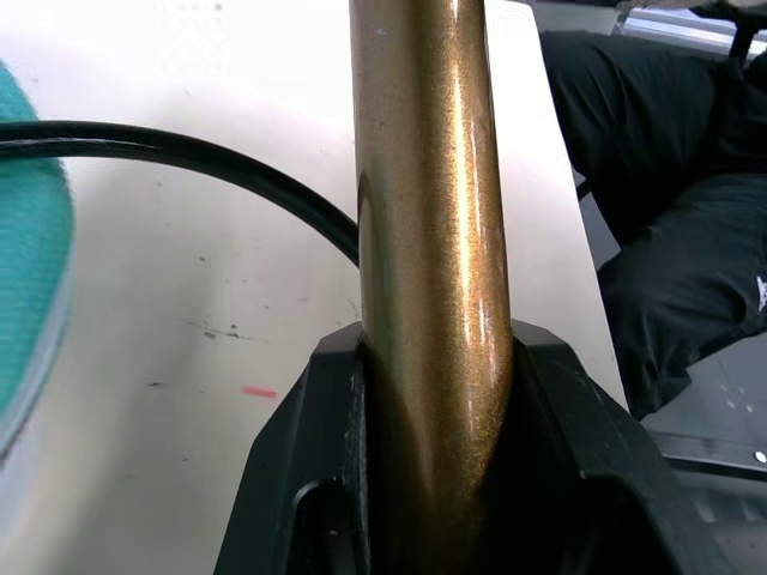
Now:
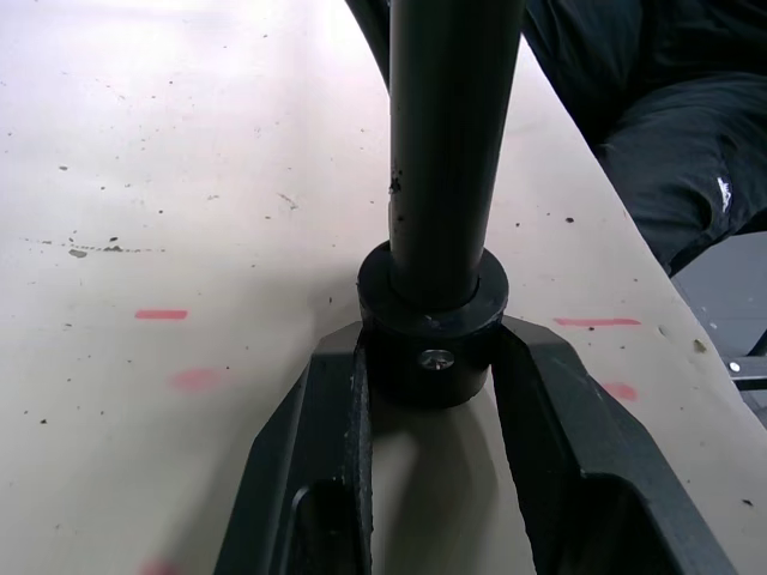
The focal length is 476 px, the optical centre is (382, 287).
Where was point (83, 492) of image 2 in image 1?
[208, 511]
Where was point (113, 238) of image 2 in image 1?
[233, 326]
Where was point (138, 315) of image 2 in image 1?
[244, 390]
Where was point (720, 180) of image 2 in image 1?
[760, 279]
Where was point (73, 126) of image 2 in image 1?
[208, 221]
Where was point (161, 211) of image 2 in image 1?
[266, 306]
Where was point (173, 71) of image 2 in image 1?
hidden
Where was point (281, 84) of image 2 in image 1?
hidden
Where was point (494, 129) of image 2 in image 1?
on the gripper
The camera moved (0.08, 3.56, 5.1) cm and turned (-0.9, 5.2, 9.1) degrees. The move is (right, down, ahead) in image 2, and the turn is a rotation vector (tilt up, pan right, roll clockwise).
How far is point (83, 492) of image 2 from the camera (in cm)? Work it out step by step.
In image 1: (208, 511)
Lens distortion: small
Corrected for the turn = (208, 511) rotated by (0.9, -5.2, -9.1) degrees = (198, 538)
Disparity in x = 198 - 83 = 115 px
Pixels from centre = 198 - 382 = -184 px
Depth = (focal length * move right - pixels from centre * move ahead) / disparity = (476 * 0.08 - (-184) * 5.1) / 115 = (38.08 - (-938.4)) / 115 = 976.48 / 115 = 8.5 cm
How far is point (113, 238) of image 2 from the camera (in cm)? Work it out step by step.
In image 1: (233, 326)
Lens distortion: small
Corrected for the turn = (233, 326) rotated by (0.9, -5.2, -9.1) degrees = (192, 347)
Disparity in y = 347 - 238 = 109 px
Pixels from centre = 347 - 287 = 60 px
Depth = (focal length * move down - pixels from centre * move ahead) / disparity = (476 * 3.56 - 60 * 5.1) / 109 = (1694.56 - 306) / 109 = 1388.56 / 109 = 12.7 cm
